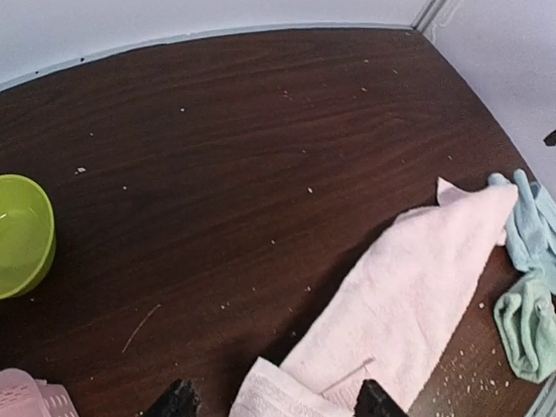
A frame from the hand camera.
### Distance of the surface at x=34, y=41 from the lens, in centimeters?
33.4

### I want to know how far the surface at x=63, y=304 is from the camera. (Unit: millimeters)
253

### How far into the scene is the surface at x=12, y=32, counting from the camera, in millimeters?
302

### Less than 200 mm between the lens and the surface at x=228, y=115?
No.

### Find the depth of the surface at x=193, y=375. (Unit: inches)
10.3

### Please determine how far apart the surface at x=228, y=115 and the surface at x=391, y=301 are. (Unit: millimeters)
283

